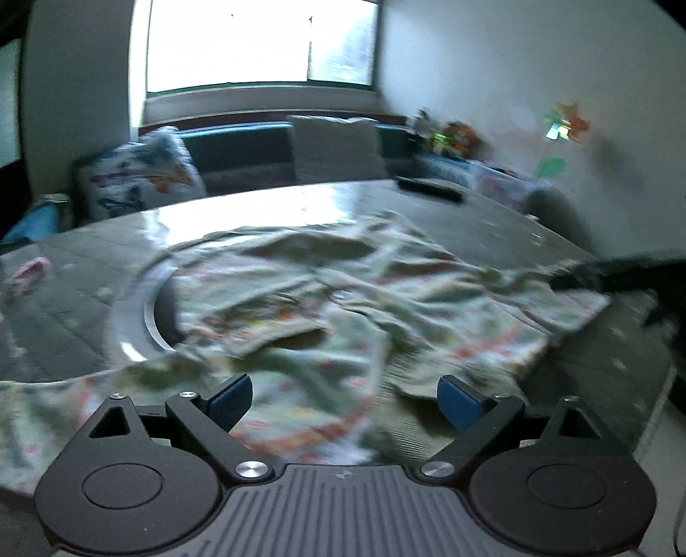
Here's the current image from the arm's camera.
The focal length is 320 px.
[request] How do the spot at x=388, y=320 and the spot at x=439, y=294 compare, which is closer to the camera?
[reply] the spot at x=388, y=320
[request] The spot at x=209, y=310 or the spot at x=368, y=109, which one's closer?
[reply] the spot at x=209, y=310
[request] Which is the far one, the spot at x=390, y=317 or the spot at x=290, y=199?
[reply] the spot at x=290, y=199
